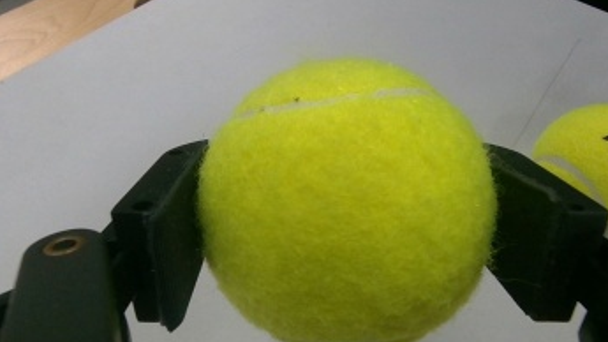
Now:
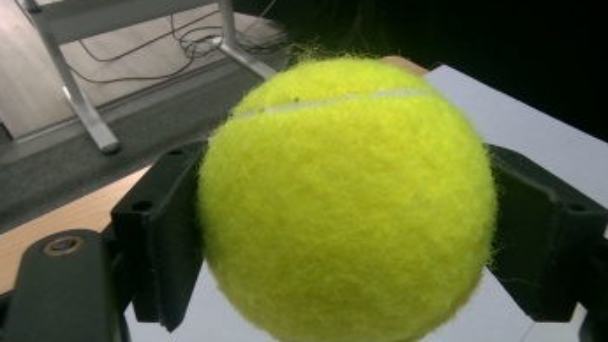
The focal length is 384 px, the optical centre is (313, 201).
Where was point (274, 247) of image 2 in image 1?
moved
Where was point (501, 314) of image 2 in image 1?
hidden
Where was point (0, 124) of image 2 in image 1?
out of view
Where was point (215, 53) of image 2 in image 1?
out of view
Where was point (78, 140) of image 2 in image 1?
out of view
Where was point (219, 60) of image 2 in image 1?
out of view
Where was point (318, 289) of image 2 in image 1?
moved
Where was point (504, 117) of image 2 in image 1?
out of view
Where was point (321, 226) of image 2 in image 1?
moved
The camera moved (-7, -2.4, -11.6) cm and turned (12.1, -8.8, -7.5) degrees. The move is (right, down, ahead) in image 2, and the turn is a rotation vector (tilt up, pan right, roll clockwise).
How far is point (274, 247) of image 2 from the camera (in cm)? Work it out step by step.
In image 1: it moved, so can't triangulate
Depth by eye ≈ 7.5 cm
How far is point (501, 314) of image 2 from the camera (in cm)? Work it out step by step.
In image 1: hidden, so can't triangulate
Depth by eye ≈ 31.7 cm
